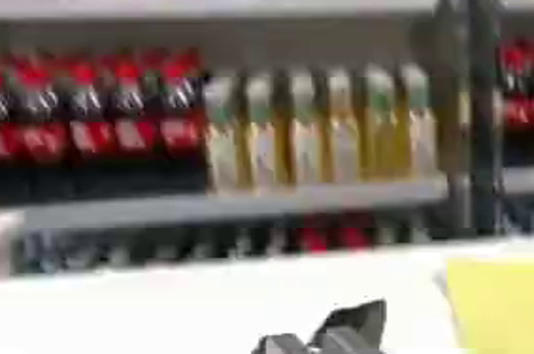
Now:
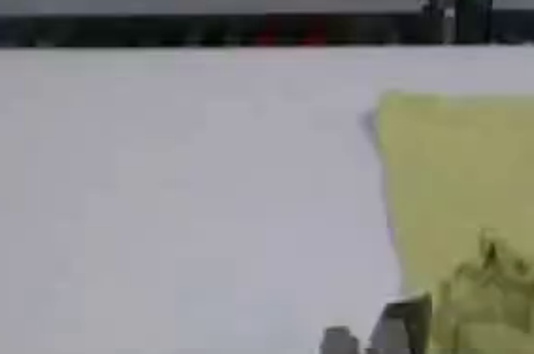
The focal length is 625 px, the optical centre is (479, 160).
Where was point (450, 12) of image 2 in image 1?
[466, 195]
